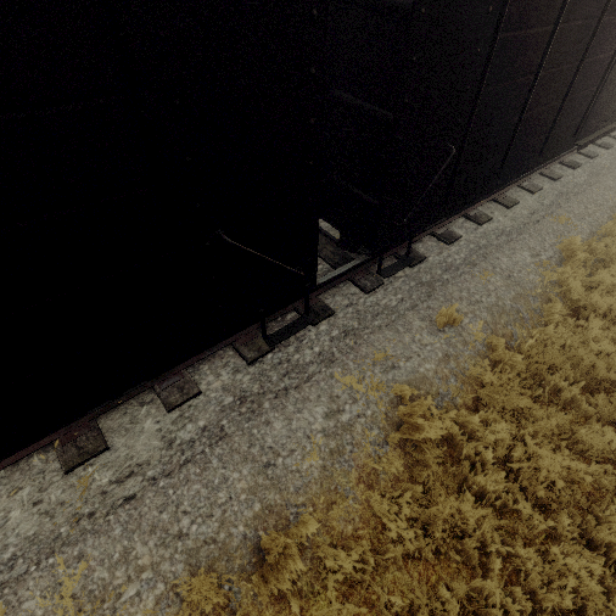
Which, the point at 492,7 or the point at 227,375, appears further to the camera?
the point at 227,375

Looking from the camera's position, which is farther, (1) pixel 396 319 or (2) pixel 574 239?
(2) pixel 574 239

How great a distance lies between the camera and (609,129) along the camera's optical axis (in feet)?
24.9

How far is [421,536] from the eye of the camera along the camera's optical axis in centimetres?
392

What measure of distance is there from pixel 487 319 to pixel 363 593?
3.96 metres

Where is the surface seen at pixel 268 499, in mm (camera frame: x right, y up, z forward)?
(-383, -1945, 4033)

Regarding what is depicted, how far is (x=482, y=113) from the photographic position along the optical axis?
440 cm

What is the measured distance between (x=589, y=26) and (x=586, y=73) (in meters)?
0.96

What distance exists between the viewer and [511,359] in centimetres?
539

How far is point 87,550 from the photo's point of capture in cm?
372

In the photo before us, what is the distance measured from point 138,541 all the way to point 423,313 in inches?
173

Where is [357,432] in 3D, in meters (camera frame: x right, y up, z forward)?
(0.59, -1.46, 4.55)

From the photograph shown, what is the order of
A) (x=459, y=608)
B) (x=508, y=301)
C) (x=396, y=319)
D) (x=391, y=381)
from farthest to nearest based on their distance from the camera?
(x=508, y=301), (x=396, y=319), (x=391, y=381), (x=459, y=608)

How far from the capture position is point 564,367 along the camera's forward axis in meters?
5.41

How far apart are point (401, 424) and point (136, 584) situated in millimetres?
3040

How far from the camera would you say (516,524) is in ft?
13.8

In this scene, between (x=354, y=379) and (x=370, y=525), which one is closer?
(x=370, y=525)

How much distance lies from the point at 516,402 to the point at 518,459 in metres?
0.68

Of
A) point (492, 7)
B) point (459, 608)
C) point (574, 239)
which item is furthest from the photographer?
point (574, 239)

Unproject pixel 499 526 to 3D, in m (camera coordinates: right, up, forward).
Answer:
(2.15, -2.44, 4.23)

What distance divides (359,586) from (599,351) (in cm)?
489

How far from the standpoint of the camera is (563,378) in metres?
5.15

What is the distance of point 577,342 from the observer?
5.66m
